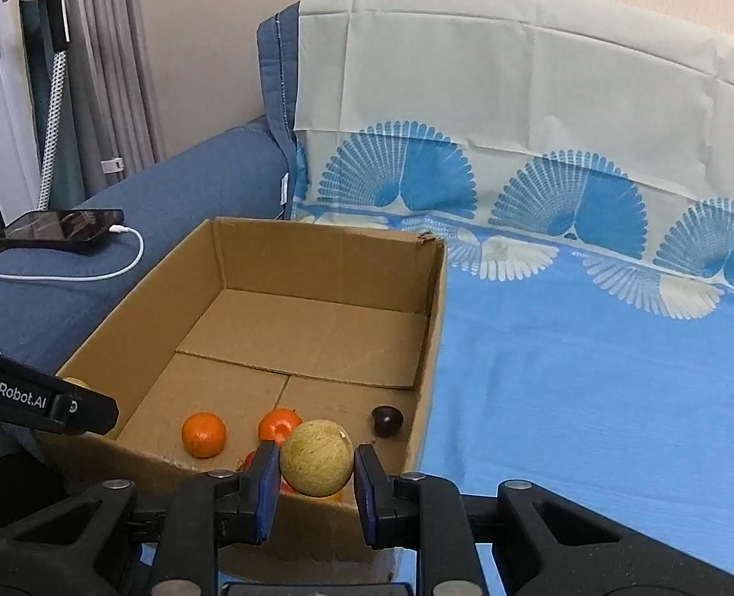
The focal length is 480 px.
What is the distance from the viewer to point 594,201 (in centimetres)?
71.7

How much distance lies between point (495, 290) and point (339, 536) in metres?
0.472

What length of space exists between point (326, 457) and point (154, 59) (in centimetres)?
123.0

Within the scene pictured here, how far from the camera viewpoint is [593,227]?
0.733 m

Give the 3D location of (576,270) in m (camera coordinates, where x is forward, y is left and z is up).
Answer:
(0.698, -0.327, 0.048)

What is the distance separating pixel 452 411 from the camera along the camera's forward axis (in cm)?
47.7

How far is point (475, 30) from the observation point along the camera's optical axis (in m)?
0.677

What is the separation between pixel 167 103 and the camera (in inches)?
42.85

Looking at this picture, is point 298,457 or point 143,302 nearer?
point 298,457

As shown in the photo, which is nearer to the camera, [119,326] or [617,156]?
[119,326]

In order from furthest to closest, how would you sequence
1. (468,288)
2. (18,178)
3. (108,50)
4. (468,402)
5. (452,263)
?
(18,178), (108,50), (452,263), (468,288), (468,402)

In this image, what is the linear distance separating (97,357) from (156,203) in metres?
0.259

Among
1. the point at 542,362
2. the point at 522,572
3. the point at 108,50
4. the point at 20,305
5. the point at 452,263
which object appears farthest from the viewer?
the point at 108,50

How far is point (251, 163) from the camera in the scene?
2.427 feet

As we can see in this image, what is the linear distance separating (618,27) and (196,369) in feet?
2.622

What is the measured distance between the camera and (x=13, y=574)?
4.5cm

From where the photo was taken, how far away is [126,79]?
967 millimetres

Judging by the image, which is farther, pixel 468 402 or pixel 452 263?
pixel 452 263

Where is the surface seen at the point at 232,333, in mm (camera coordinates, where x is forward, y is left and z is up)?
(534, 154, -40)

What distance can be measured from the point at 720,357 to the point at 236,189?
2.436 feet

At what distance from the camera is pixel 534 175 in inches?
28.81

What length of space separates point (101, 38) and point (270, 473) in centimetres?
112.9

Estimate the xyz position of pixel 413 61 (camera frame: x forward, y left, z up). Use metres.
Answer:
(0.722, -0.084, 0.392)
